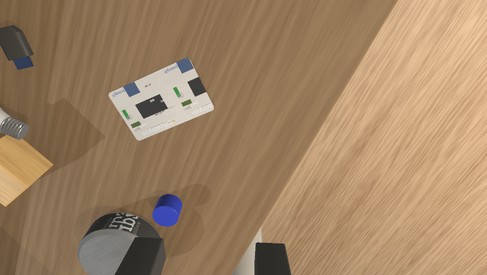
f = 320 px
1. If you want to line up with the card, is it a left or a right move?
[A] left
[B] right
A
2. Should the end effector go left or right so it's aligned with the can @ column 111, row 242?
[A] left
[B] right
A
3. Please report the left/right offset of the cylinder @ column 167, row 210 from the gripper.
[A] right 7.3 centimetres
[B] left 7.3 centimetres
B
4. sideways move needed to align with pixel column 74, row 73?
[A] left 15.0 centimetres
[B] right 15.0 centimetres
A
